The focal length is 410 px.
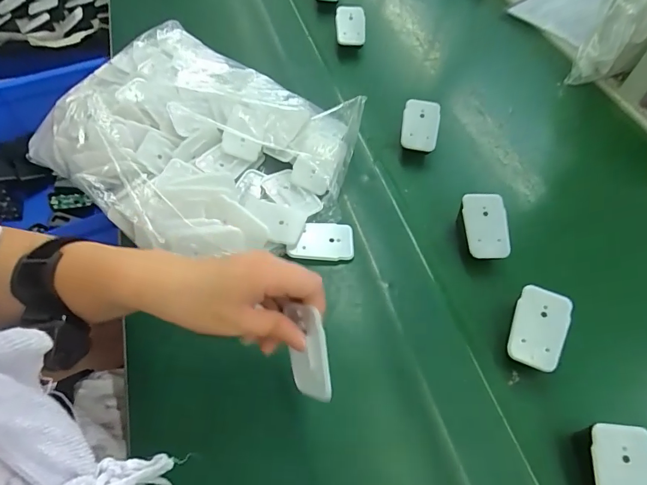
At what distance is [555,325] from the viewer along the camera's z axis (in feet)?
1.168

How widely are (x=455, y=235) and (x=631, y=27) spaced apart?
37.0 cm

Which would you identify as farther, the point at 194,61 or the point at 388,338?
the point at 194,61

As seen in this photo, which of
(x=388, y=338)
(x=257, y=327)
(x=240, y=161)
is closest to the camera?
(x=257, y=327)

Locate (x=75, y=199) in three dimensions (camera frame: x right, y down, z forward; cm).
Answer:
(-42.8, -7.4, 70.8)

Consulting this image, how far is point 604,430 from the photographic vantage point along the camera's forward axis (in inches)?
12.00

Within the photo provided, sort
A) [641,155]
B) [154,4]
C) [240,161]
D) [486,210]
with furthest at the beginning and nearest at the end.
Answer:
[154,4] → [641,155] → [240,161] → [486,210]

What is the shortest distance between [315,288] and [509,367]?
20.6cm

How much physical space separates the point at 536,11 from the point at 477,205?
0.500 m

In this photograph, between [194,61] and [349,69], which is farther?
[349,69]

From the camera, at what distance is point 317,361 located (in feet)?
0.976

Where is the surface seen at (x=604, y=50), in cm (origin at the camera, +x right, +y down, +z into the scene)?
(37.6, -25.6, 54.9)

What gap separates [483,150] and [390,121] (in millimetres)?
276

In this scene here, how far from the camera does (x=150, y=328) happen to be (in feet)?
1.205

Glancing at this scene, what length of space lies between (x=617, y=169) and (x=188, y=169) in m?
0.563

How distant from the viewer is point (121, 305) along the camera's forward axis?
0.283 m

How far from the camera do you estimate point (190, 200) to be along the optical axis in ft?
1.336

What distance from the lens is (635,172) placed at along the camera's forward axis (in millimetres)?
553

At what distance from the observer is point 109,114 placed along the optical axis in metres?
0.444

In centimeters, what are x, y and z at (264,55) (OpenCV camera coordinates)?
(-11.5, -36.3, 79.8)

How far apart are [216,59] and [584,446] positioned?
564mm

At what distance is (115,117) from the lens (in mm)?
442

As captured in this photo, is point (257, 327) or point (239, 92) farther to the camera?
point (239, 92)
